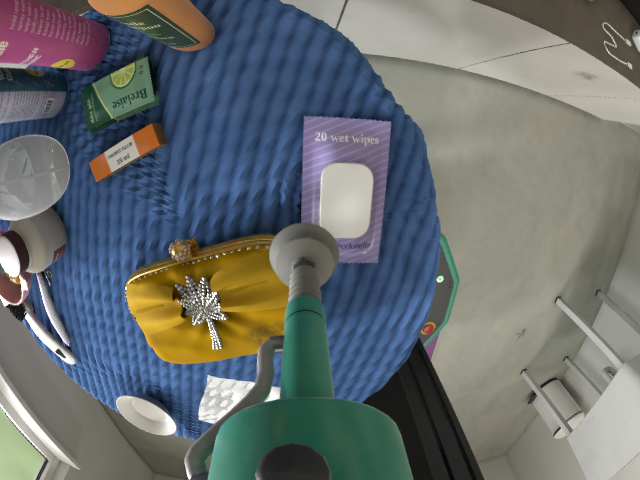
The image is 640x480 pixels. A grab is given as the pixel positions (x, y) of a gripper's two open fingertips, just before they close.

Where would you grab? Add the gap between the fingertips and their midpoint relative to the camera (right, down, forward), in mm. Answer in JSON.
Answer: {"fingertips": [[122, 131], [137, 172]], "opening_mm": 45, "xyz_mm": [-184, -85, 238]}

